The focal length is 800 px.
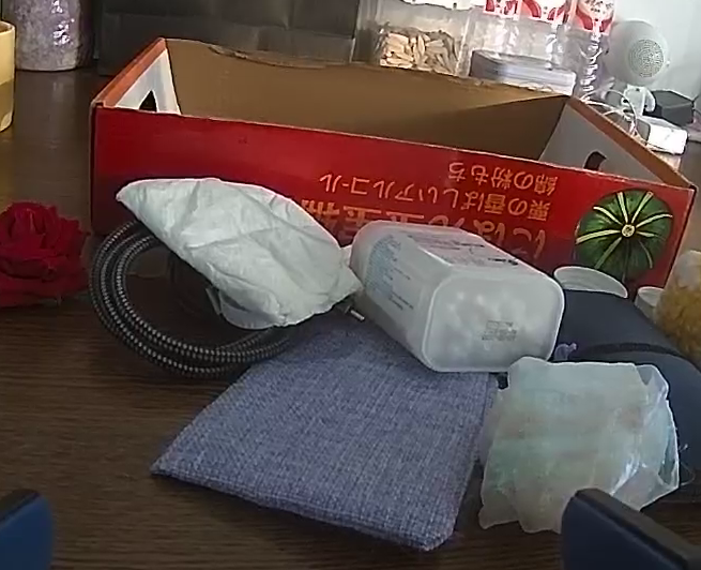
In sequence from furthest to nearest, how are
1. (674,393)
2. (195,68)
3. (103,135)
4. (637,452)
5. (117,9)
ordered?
(117,9), (195,68), (103,135), (674,393), (637,452)

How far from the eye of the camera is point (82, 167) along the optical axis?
50.8cm

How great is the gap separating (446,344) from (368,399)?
0.039 meters

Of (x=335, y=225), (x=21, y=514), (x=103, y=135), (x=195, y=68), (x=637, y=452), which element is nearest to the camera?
(x=21, y=514)

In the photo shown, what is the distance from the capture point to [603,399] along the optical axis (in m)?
0.233

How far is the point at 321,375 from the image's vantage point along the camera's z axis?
305 millimetres

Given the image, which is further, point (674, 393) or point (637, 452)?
point (674, 393)

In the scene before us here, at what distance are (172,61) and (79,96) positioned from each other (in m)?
0.138

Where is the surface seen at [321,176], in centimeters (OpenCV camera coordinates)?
(-1.4, -5.4, 39.8)

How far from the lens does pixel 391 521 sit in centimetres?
22.9

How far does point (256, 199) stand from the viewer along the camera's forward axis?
369 millimetres

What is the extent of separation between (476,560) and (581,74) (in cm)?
79.2

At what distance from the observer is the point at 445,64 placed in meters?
0.806

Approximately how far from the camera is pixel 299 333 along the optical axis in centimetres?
34.2

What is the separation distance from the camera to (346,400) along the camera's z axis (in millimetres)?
288

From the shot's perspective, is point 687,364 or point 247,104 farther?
point 247,104

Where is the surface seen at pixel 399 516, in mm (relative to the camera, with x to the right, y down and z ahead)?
(15, 69, 231)

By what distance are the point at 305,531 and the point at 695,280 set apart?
224mm

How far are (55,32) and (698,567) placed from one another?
783 millimetres

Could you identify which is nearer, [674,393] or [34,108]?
[674,393]

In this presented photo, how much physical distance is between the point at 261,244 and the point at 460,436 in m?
0.124

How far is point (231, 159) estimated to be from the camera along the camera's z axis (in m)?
0.390

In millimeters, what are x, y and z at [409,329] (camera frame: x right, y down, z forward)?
(23, 17, 309)
